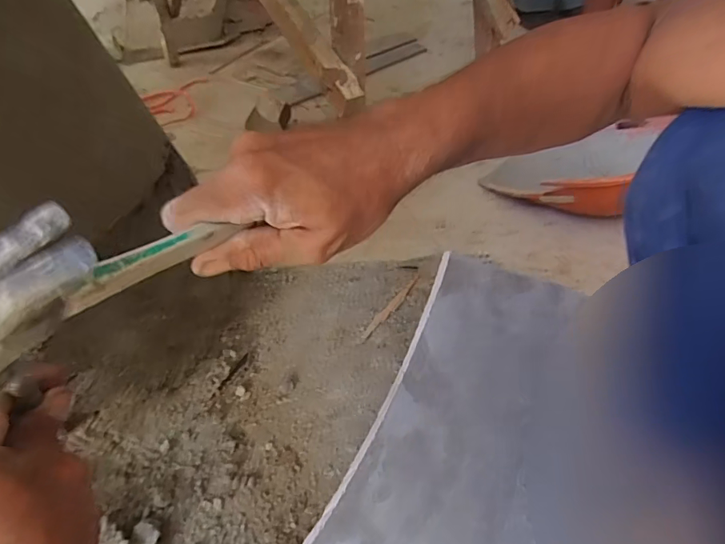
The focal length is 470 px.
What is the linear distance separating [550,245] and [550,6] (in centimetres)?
119.8

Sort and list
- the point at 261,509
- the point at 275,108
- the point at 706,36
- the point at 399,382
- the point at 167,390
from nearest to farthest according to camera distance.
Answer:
the point at 706,36, the point at 399,382, the point at 261,509, the point at 167,390, the point at 275,108

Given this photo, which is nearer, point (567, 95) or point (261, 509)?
point (567, 95)

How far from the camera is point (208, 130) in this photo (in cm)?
136.9

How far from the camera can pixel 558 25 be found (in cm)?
31.8

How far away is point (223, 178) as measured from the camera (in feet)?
0.753

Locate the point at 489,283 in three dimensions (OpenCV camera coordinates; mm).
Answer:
(121, 11, 447)

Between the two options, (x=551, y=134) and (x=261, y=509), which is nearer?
(x=551, y=134)

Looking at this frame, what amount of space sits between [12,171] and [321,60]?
68.1cm

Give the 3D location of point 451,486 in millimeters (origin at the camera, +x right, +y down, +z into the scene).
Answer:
(72, 172, 376)

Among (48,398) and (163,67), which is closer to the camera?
(48,398)

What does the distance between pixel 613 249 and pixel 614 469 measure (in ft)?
2.201

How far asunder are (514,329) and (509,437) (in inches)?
3.96

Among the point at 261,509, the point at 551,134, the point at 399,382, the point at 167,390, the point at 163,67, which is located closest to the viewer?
the point at 551,134

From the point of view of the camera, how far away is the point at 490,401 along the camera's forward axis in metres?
0.422

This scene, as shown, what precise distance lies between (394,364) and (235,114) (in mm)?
1156

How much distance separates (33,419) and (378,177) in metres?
0.235

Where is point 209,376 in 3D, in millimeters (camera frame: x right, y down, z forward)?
(-160, 109, 489)

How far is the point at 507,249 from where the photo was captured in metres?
1.012

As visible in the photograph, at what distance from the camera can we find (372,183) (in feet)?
0.843

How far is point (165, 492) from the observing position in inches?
16.35

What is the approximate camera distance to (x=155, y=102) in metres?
1.457

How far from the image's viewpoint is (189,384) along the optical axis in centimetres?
47.8
